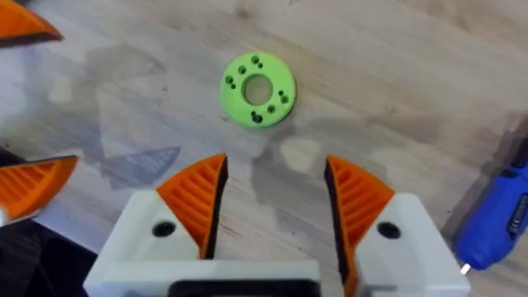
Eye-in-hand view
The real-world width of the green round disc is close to 3.5 inches.
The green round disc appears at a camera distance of 14.0 inches.
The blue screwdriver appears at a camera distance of 12.8 inches.
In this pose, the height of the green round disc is 0.8 inches.
